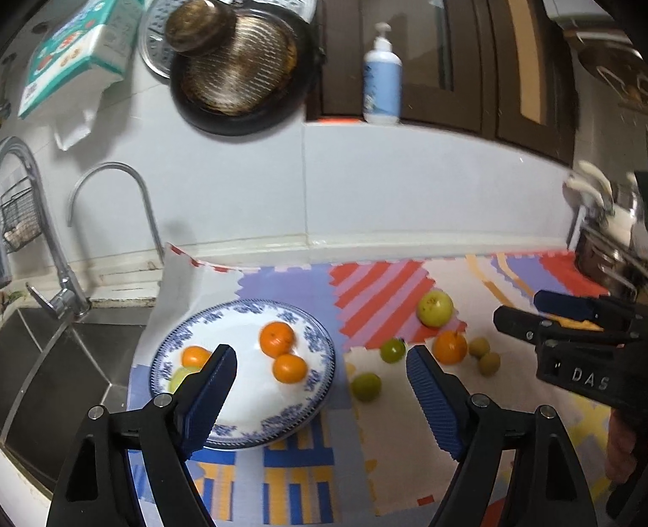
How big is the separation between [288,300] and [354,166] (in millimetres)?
233

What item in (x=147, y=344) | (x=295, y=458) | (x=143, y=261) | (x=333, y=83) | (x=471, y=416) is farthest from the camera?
(x=143, y=261)

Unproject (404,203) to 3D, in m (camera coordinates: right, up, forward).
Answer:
(0.140, 0.105, 0.432)

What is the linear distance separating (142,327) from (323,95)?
0.503 meters

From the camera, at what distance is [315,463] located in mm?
174

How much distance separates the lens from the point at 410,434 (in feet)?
0.634

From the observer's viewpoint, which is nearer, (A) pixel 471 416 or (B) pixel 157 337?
(A) pixel 471 416

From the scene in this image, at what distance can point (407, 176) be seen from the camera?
16.08 inches

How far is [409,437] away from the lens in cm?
19.1

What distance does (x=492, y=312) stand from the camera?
1.123ft

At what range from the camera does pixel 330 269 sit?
446 millimetres

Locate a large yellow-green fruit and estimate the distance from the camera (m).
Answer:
[435, 308], 0.302 m

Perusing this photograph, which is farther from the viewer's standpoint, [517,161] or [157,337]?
[517,161]

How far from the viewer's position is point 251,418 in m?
0.207

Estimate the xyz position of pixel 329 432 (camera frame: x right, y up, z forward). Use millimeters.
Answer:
(6, -154, 201)

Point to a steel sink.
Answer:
(48, 373)

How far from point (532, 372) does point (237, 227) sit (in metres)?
0.501

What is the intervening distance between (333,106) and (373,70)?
0.102 metres

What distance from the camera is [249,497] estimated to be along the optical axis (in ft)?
0.460

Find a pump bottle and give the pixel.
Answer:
[382,84]

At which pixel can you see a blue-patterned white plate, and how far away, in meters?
(311,337), 0.300 meters
